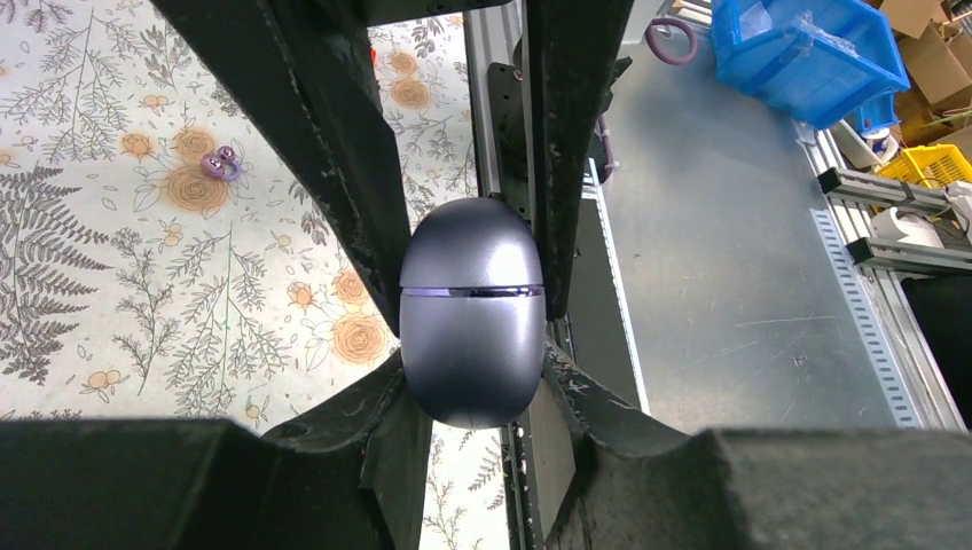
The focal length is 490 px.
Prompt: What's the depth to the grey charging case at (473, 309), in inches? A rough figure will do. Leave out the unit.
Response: 3

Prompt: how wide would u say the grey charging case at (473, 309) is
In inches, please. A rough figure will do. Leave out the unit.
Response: 1

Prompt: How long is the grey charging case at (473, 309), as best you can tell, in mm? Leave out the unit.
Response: 44

